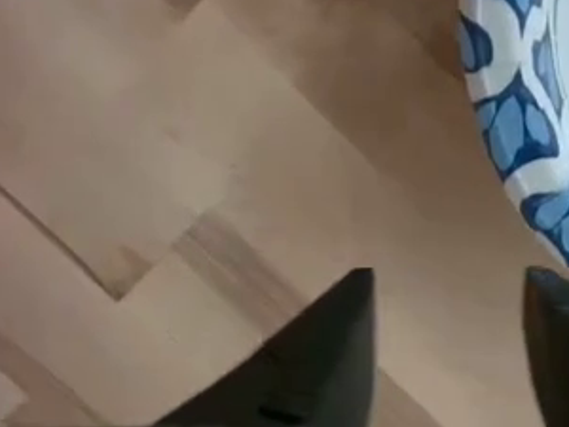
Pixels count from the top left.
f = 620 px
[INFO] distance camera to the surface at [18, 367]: 22 cm.
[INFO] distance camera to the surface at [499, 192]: 18 cm.
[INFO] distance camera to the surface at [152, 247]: 21 cm.
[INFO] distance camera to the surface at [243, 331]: 20 cm.
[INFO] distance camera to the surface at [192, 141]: 20 cm.
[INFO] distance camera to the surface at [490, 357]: 19 cm.
